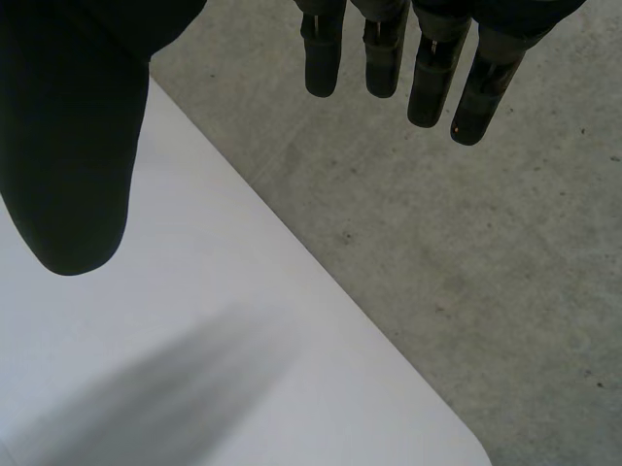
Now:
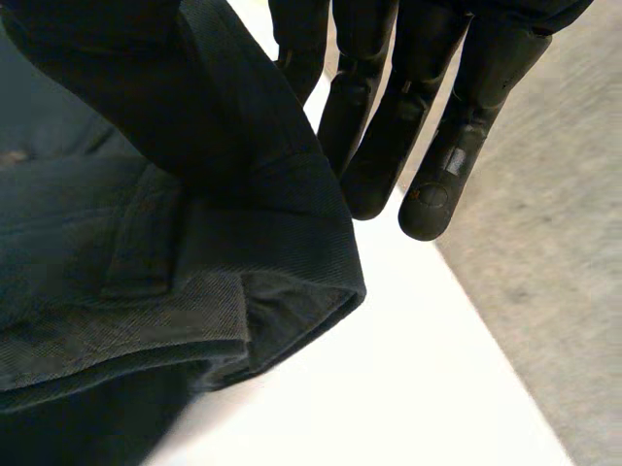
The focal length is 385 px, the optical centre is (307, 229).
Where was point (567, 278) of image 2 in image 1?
[375, 214]
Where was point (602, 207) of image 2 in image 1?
[388, 153]
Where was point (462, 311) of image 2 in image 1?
[303, 261]
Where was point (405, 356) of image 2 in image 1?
[249, 301]
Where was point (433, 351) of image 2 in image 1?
[277, 295]
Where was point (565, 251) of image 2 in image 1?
[370, 194]
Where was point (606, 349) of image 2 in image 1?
[411, 263]
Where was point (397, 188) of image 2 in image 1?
[231, 166]
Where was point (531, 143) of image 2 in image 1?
[330, 109]
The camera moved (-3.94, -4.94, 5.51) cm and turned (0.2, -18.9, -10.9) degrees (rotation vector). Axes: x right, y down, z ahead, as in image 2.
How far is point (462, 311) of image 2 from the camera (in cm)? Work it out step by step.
Same point in image 1: (303, 261)
Lens distortion: small
Corrected for the turn = (303, 261) rotated by (-0.2, 18.9, 10.9) degrees = (427, 275)
Parallax in y = 275 - 311 = -36 px
Pixels from centre = 275 - 229 = 46 px
Depth = (focal length · move down - pixels from centre · move ahead) / parallax = (385 · (-4.94) - 46 · 5.51) / (-36) = (-1901.9 - 253.46) / (-36) = -2155.36 / (-36) = 59.9 cm
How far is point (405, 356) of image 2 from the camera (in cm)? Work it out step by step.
Same point in image 1: (249, 301)
Lens distortion: small
Corrected for the turn = (249, 301) rotated by (-0.2, 18.9, 10.9) degrees = (364, 302)
Parallax in y = 302 - 356 = -54 px
Pixels from centre = 302 - 229 = 73 px
Depth = (focal length · move down - pixels from centre · move ahead) / parallax = (385 · (-4.94) - 73 · 5.51) / (-54) = (-1901.9 - 402.23) / (-54) = -2304.13 / (-54) = 42.7 cm
